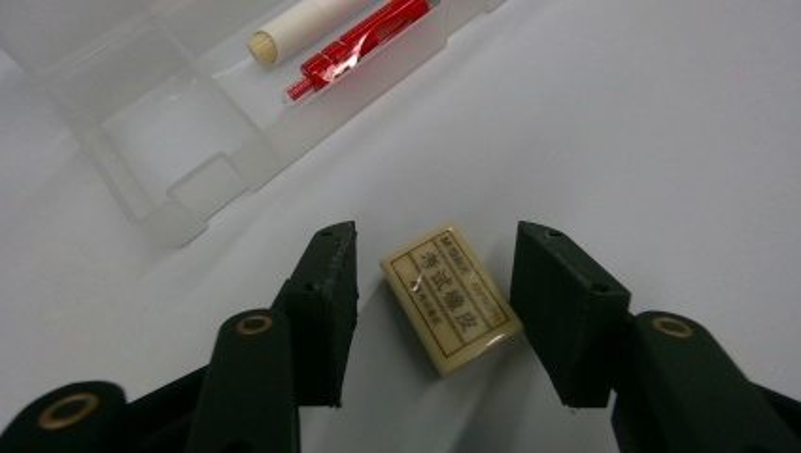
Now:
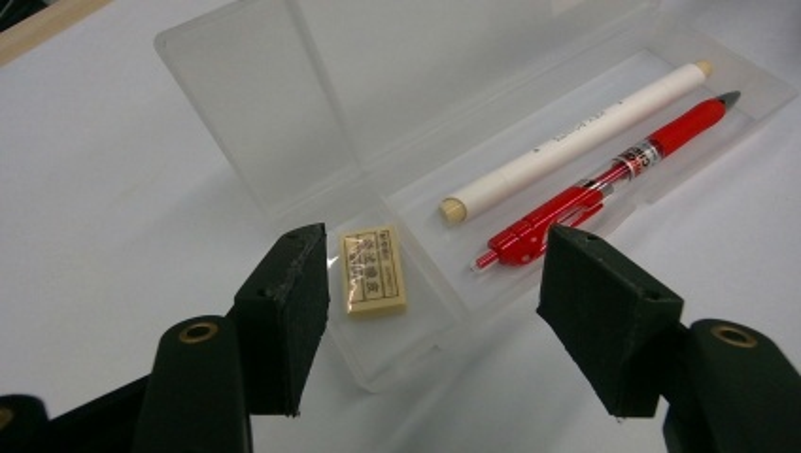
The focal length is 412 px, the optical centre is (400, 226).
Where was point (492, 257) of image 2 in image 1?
[305, 85]
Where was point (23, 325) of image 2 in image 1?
out of view
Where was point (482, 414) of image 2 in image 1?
[300, 248]
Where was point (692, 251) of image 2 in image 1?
[531, 52]
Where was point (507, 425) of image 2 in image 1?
hidden
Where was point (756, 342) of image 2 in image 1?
on the gripper
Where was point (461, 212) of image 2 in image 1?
[271, 48]
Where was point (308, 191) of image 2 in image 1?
[86, 43]
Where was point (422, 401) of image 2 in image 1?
[234, 247]
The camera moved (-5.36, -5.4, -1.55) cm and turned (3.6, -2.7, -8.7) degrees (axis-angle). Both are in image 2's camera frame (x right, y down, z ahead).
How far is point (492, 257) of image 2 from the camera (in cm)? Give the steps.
Match in image 1: (305, 85)
Lens distortion: small
With the camera's turn undone = (305, 85) rotated by (-3.6, 2.7, 8.7) degrees = (347, 103)
Parallax in y = 103 − 257 = -154 px
Pixels from centre = 103 − 226 = -123 px
Depth = (focal length × move down − pixels from centre × move ahead) / parallax = (412 × (-5.4) − (-123) × (-1.55)) / (-154) = (-2224.8 − 190.65) / (-154) = -2415.45 / (-154) = 15.7 cm
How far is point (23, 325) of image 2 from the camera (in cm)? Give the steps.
Match in image 1: out of view, so can't triangulate
Estimated depth ≈ 17.1 cm
